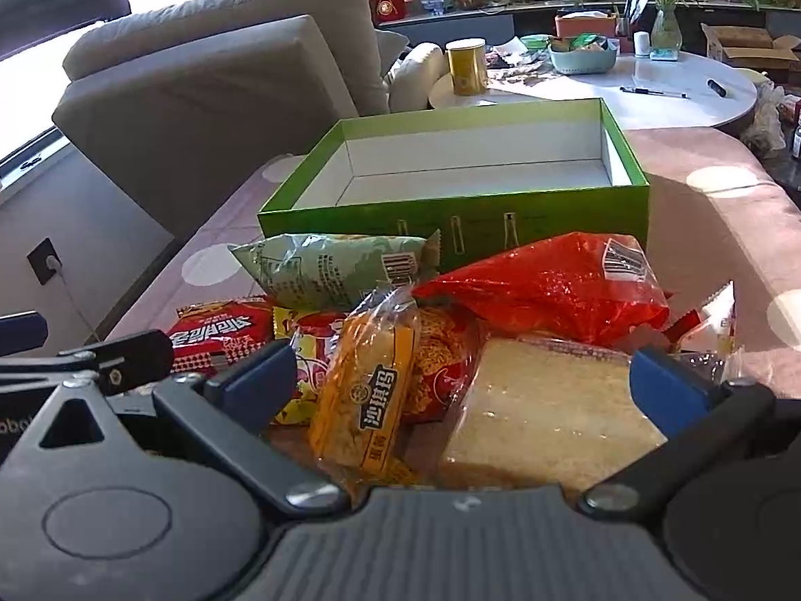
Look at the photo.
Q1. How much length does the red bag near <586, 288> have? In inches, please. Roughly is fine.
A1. 4

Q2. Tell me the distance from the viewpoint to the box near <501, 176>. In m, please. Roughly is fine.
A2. 0.51

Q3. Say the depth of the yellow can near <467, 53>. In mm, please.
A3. 1064

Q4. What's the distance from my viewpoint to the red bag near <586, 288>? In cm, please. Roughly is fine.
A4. 24

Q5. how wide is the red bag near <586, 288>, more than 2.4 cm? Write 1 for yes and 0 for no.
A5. 1

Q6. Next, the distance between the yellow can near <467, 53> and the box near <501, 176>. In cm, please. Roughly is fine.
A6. 64

